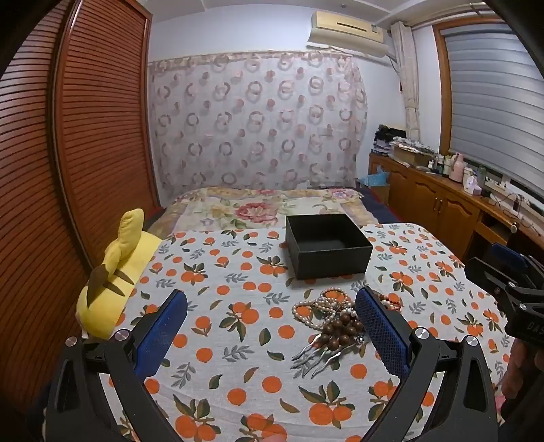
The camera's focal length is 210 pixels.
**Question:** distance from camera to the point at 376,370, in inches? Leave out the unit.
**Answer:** 7.3

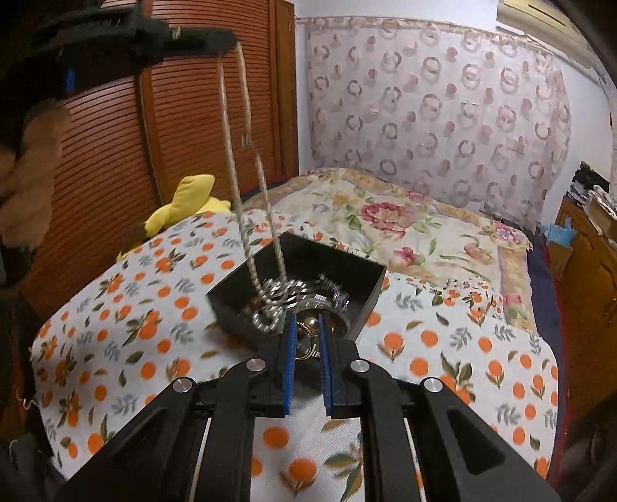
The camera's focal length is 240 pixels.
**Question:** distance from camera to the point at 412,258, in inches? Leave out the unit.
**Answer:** 30.3

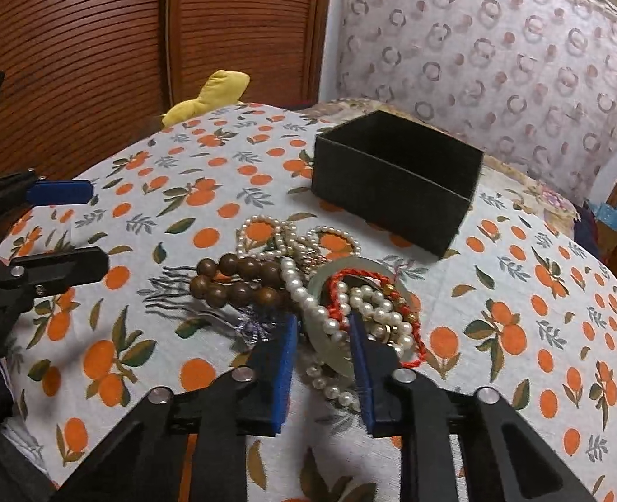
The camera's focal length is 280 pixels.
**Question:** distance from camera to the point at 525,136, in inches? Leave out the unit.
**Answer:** 54.0

